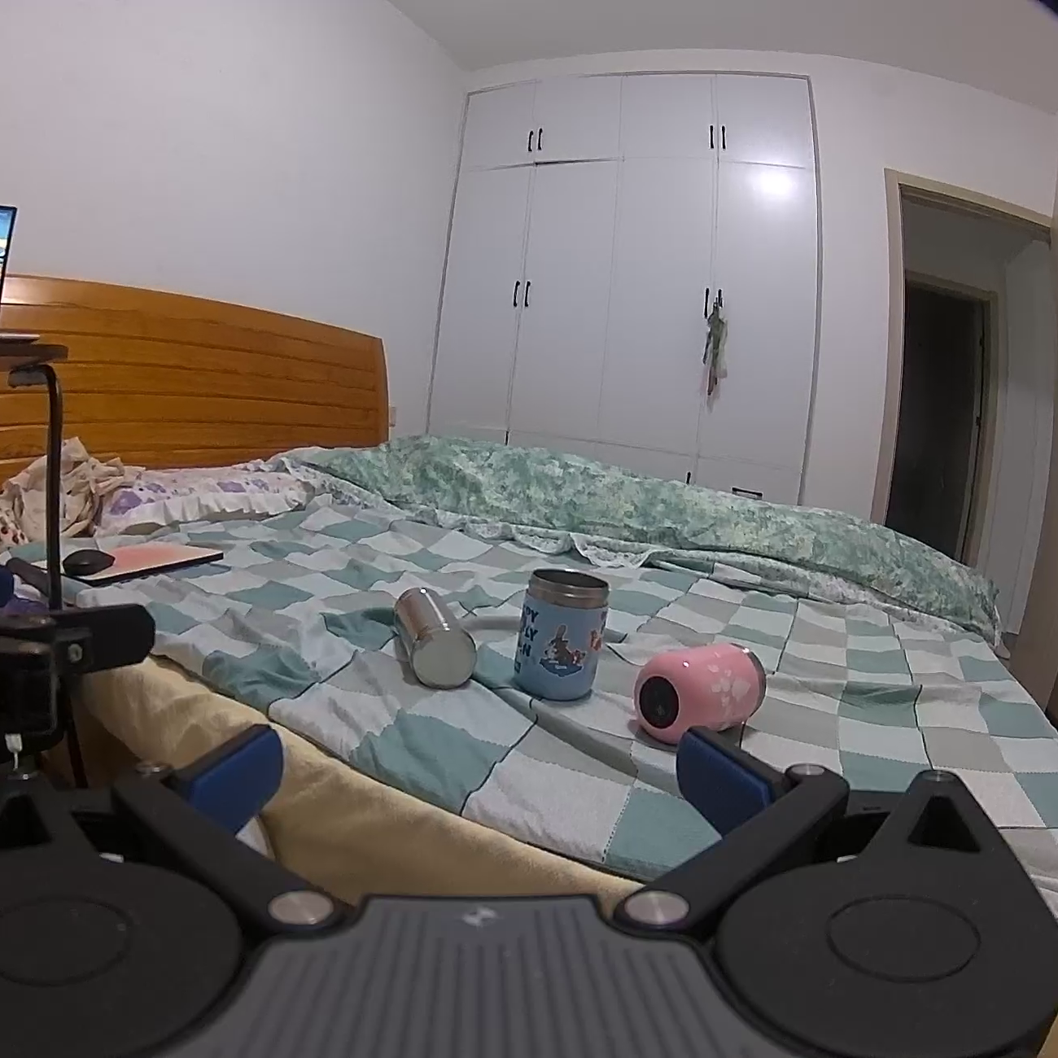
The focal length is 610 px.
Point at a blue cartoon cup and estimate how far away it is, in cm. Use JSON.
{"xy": [562, 636], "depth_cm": 55.9}
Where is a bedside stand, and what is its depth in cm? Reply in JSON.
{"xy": [54, 481], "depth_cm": 47.4}
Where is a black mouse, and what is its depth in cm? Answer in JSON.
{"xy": [87, 561], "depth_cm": 74.7}
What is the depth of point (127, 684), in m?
0.512
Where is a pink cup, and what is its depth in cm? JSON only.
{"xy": [698, 690], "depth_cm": 48.3}
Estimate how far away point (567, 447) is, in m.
2.561
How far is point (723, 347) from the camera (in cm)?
215.6
